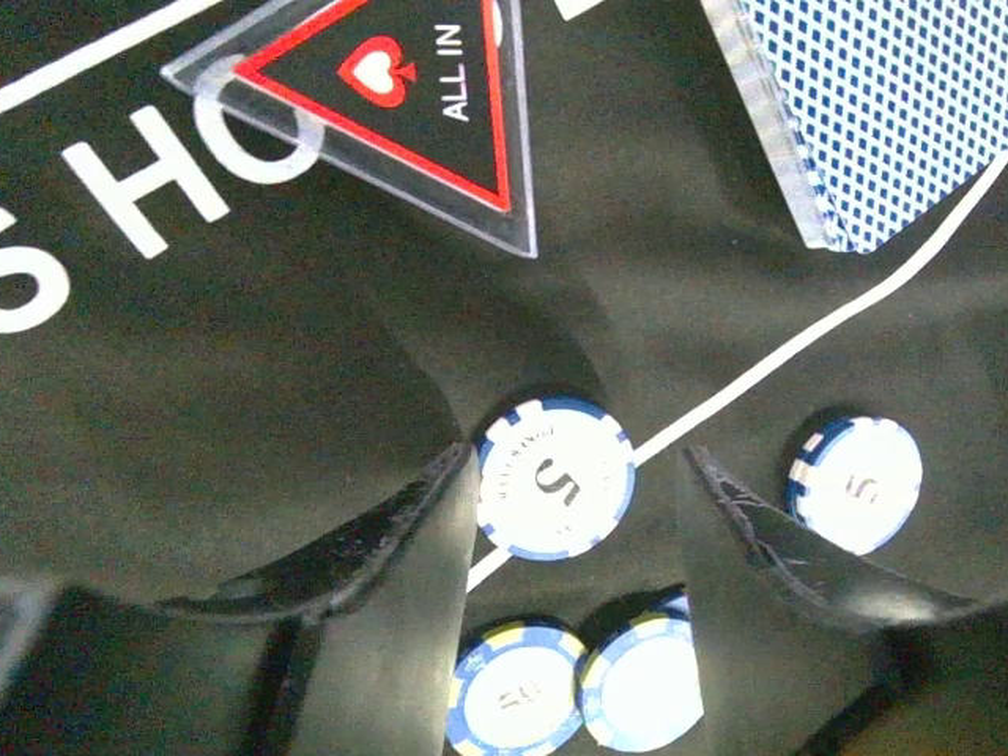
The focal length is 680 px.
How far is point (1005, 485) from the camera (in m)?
0.214
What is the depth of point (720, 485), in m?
0.115
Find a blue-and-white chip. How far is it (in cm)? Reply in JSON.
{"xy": [857, 471], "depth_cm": 18.4}
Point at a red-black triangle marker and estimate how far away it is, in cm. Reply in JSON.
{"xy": [383, 63], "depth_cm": 12.2}
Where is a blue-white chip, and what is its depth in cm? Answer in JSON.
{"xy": [555, 449], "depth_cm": 15.5}
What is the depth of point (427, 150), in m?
0.128
